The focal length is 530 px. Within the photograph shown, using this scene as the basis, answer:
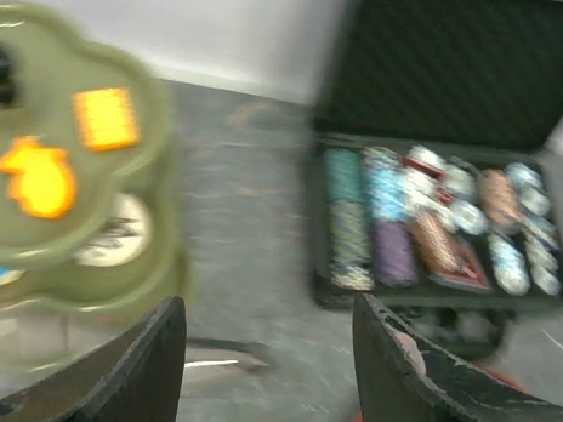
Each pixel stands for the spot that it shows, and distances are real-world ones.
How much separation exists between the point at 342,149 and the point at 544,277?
296 mm

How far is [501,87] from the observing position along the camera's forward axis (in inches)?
25.16

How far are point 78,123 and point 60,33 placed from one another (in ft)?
0.250

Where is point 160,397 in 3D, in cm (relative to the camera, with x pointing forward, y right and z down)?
(10.8, -2.6, 3.9)

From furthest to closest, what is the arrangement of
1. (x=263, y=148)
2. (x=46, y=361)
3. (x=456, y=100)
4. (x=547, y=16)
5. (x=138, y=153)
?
(x=263, y=148) → (x=456, y=100) → (x=547, y=16) → (x=46, y=361) → (x=138, y=153)

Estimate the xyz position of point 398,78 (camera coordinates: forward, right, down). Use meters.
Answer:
(0.616, 0.135, -0.153)

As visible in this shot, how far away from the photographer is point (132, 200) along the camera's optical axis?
0.441 meters

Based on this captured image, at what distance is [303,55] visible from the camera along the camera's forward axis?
70.6 cm

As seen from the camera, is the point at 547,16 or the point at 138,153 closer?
the point at 138,153

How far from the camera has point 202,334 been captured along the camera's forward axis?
22.27 inches

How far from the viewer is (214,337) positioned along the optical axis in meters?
0.570

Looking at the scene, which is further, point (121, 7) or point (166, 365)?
point (121, 7)

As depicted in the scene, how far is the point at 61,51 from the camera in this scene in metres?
0.386

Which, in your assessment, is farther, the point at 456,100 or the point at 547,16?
the point at 456,100

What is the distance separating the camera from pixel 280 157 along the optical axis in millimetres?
695

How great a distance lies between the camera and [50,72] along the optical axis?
1.236 ft

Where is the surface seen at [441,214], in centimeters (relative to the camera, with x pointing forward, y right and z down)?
(63.2, 19.1, 0.4)

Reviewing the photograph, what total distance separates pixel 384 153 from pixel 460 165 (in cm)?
10.7

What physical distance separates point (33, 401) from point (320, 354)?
53.7 cm

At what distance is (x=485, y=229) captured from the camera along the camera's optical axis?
65.0cm

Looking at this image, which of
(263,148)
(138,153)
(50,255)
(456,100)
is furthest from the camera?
(263,148)

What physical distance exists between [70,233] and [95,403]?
0.276 meters

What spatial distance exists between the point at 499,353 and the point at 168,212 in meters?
0.440
